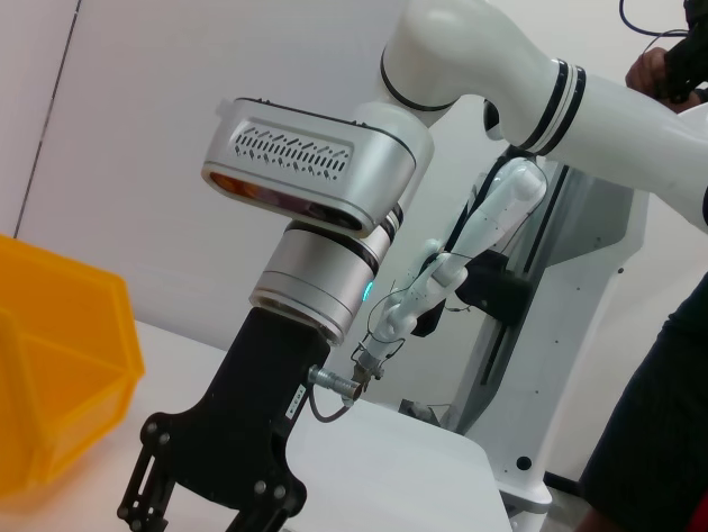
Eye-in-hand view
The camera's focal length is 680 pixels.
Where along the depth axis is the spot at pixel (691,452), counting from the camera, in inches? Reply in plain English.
From the lens, the spot at pixel (691,452) is about 41 inches away.
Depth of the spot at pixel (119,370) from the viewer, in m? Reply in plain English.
From the lens, the spot at pixel (119,370) is about 0.47 meters away.
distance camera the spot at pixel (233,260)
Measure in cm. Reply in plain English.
The camera is separated from the spot at pixel (233,260) by 80 centimeters.
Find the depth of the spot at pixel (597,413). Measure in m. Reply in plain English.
The z-distance from the camera to the spot at pixel (597,413) is 2.80 meters.
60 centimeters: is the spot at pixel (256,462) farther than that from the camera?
no
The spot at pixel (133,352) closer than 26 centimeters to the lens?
no
